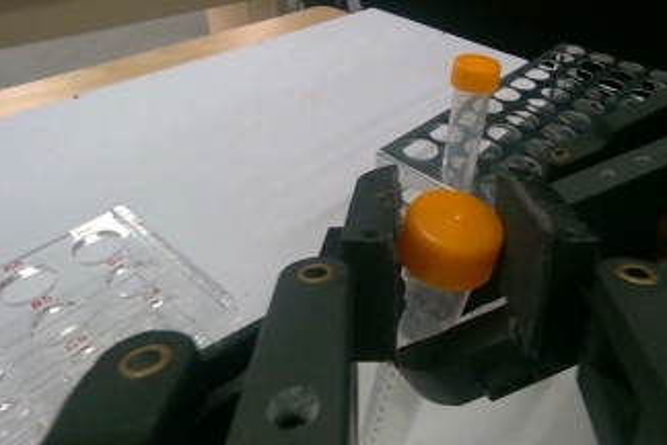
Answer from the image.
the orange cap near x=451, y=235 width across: 2.0 centimeters
